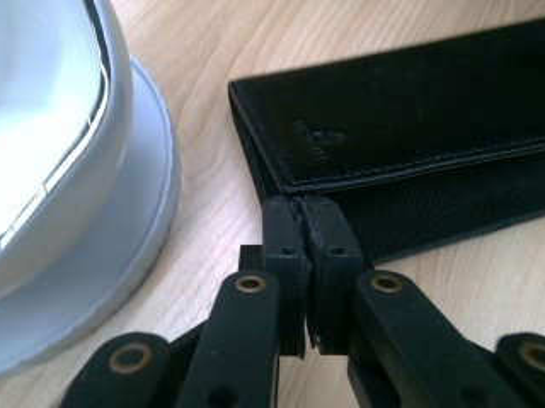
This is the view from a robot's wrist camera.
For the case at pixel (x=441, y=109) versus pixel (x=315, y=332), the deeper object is the case at pixel (x=441, y=109).
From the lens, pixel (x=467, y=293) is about 15.4 cm away.
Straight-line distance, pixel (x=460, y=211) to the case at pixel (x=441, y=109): 4.2 cm.
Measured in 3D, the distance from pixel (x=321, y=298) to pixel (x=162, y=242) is 9.3 cm.
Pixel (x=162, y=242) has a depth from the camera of 15.2 cm.
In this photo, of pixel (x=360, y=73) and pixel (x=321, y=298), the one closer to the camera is pixel (x=321, y=298).
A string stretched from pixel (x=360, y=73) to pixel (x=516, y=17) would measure 12.4 cm.
